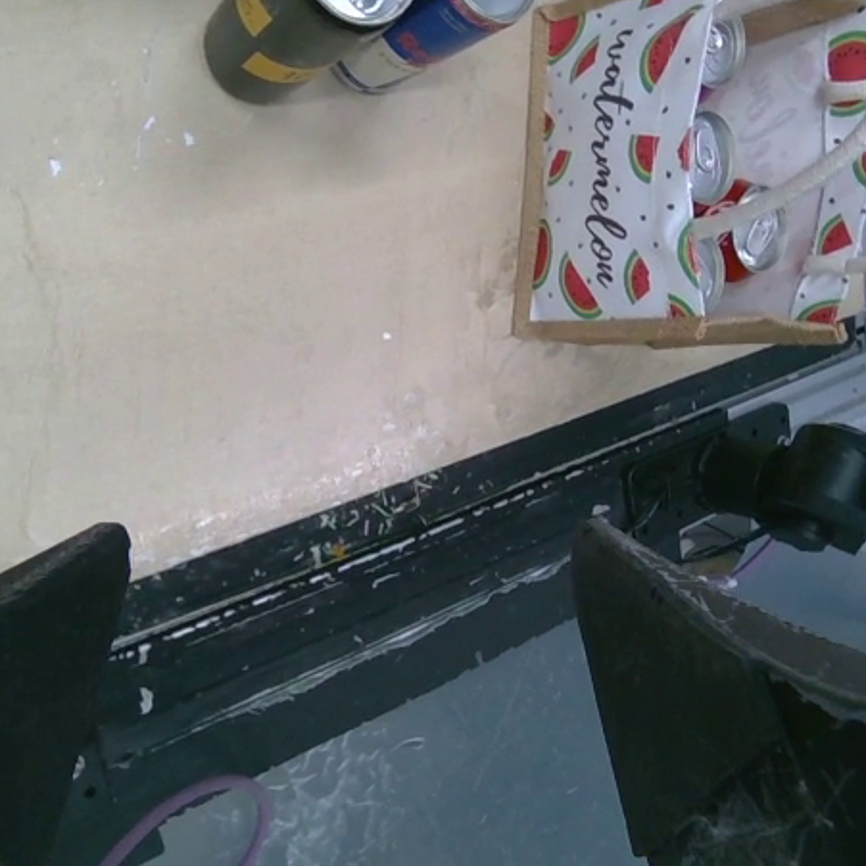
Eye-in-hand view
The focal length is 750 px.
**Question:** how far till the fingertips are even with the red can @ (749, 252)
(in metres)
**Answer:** 0.305 m.

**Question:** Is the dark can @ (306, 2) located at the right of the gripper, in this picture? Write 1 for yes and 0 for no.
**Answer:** 0

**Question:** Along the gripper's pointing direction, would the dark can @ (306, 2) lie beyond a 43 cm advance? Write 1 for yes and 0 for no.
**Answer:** 0

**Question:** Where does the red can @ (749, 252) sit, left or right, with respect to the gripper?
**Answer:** Right.

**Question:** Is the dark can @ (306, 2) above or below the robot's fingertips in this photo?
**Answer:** Above.

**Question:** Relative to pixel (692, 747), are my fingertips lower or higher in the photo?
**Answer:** Higher.

